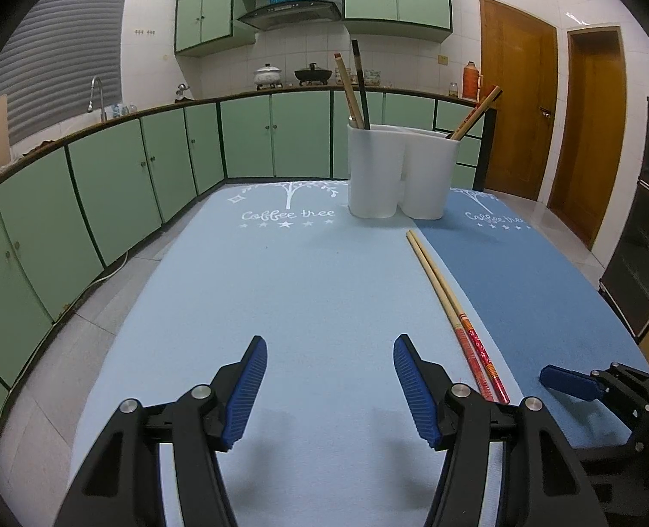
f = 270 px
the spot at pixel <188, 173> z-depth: 1.616 metres.
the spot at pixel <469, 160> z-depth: 1.636 metres.
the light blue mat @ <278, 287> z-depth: 0.238 metres.
